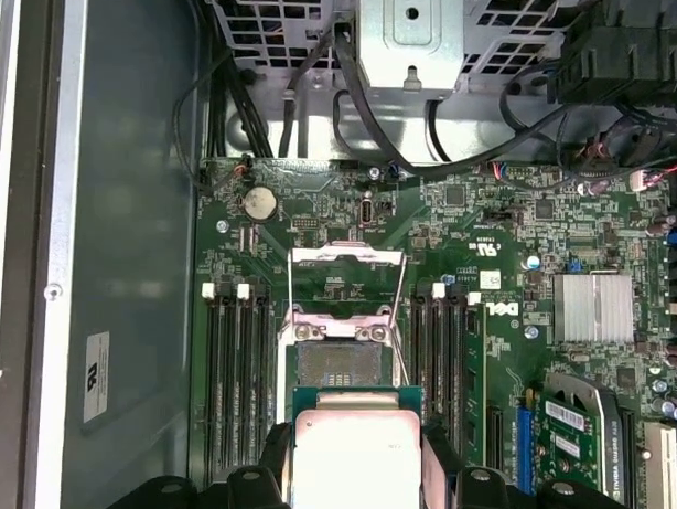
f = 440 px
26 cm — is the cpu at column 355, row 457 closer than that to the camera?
yes

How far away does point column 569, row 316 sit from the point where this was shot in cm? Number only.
26.7

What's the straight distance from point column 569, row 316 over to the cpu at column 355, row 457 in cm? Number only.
18.5

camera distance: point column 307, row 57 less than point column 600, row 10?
no

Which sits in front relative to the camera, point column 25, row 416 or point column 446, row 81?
point column 25, row 416

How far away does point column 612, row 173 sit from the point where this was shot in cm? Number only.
28.3

